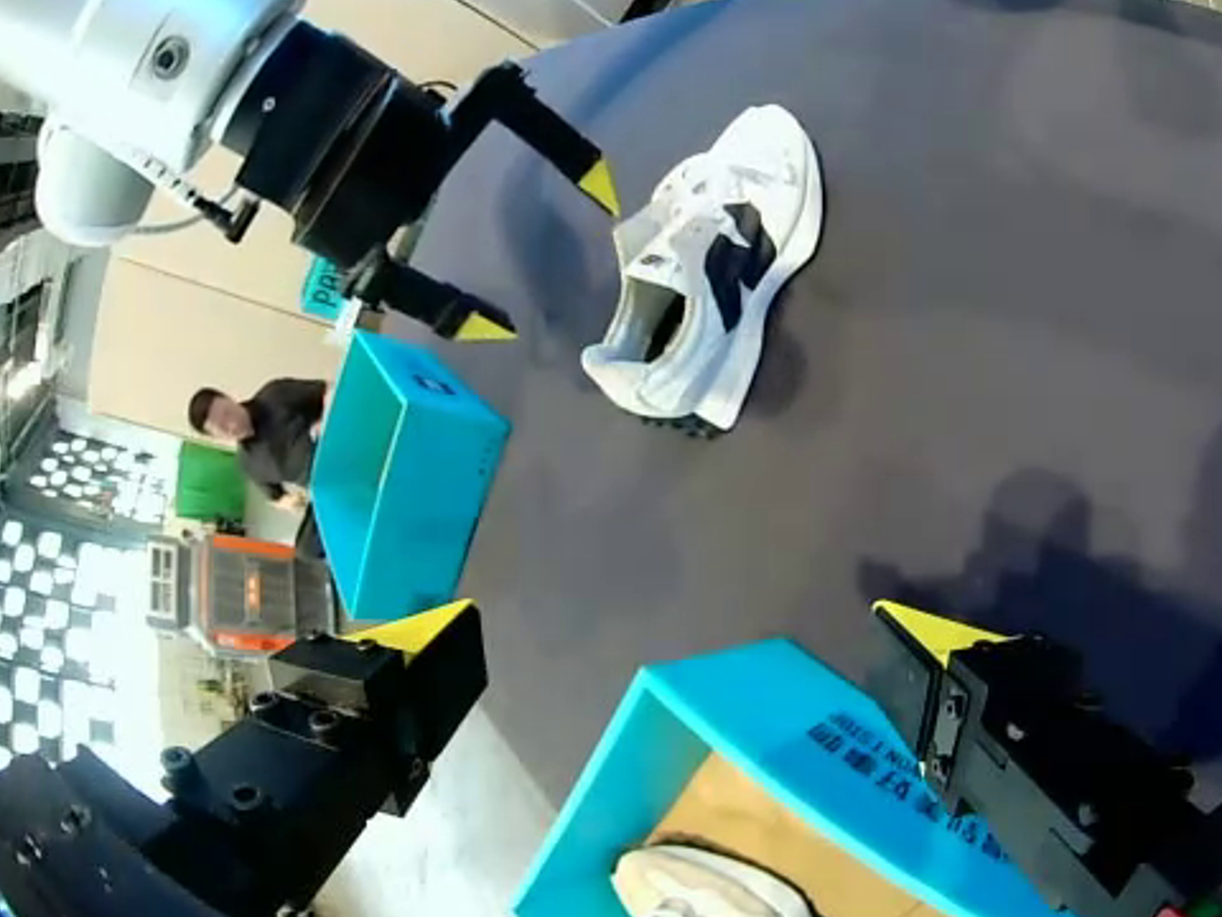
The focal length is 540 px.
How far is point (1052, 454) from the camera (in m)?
0.269
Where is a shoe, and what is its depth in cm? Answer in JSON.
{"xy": [729, 227], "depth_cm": 37.3}
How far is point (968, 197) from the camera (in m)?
0.334
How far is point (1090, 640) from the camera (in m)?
0.225
